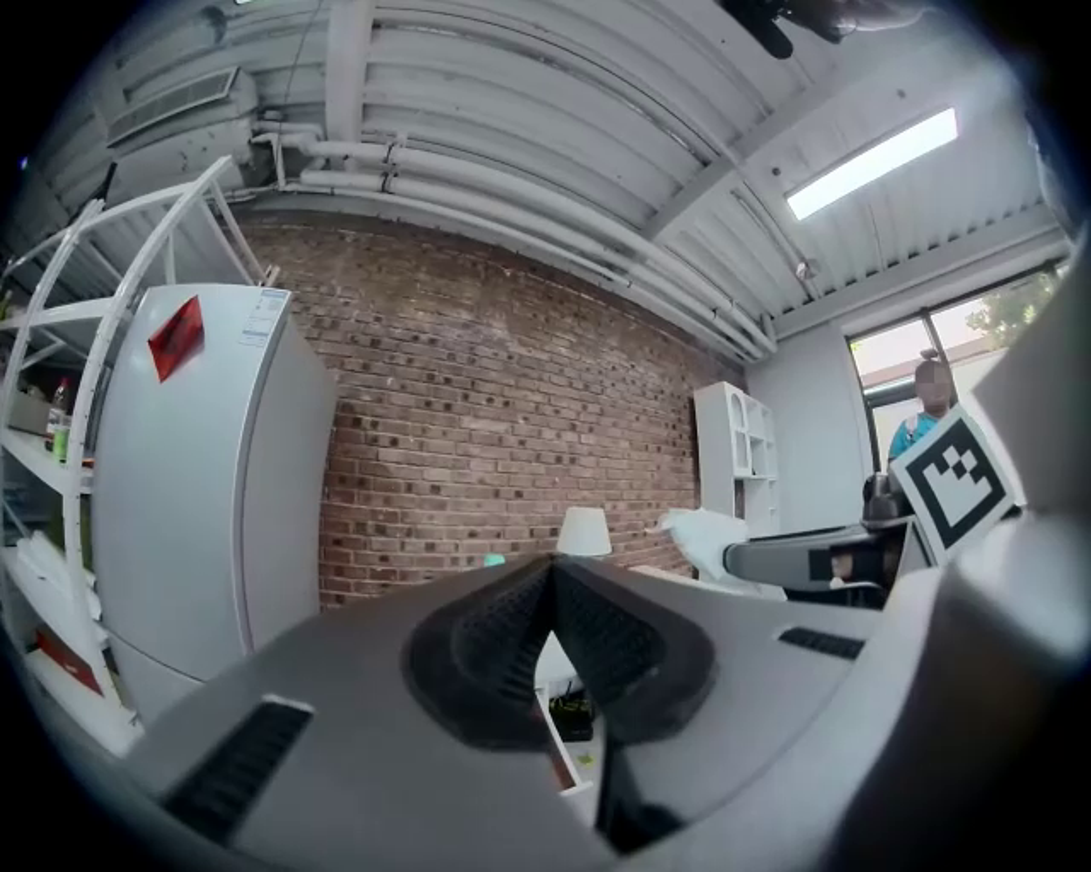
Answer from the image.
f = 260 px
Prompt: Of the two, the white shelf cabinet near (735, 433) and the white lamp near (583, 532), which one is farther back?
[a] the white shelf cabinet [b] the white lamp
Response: a

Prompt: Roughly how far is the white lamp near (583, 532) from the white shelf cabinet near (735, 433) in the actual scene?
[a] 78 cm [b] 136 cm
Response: b

